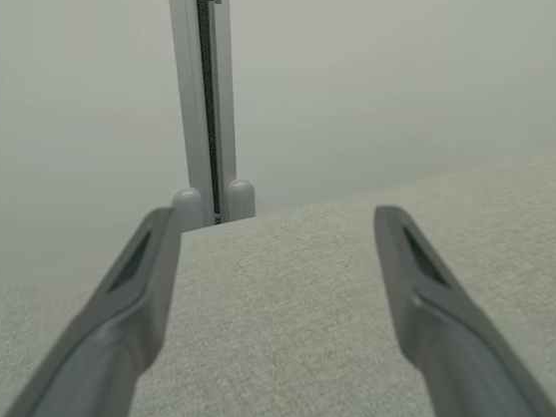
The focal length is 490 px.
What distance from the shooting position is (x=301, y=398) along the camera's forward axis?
20.2 centimetres

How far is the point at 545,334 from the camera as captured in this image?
0.226 m

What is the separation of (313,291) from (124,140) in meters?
0.408

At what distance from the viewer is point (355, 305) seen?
0.251 metres

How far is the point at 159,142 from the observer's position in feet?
2.010

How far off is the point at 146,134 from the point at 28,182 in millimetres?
145

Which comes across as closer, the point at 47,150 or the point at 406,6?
the point at 47,150

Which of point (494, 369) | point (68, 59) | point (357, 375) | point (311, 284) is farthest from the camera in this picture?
point (68, 59)

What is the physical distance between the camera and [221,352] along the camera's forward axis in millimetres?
229

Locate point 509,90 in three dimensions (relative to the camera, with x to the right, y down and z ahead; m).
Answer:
(0.380, -0.194, 0.782)

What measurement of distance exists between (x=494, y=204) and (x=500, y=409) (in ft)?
1.029

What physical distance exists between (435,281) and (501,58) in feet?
2.540

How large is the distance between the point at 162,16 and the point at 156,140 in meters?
0.149

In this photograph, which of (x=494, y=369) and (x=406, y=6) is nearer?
(x=494, y=369)

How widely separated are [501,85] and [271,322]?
69.0cm

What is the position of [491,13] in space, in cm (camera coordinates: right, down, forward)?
(31.5, -28.8, 69.7)

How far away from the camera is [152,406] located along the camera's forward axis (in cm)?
20.3

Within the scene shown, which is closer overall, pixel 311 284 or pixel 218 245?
pixel 311 284

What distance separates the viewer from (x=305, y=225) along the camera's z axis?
33.5 cm

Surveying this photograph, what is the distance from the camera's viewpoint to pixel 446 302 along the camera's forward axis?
7.9 cm

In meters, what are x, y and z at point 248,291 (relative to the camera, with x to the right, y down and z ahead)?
(-0.016, 0.045, 0.269)

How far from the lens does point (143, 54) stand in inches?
21.84

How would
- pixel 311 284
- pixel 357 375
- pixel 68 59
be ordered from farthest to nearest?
pixel 68 59 > pixel 311 284 > pixel 357 375
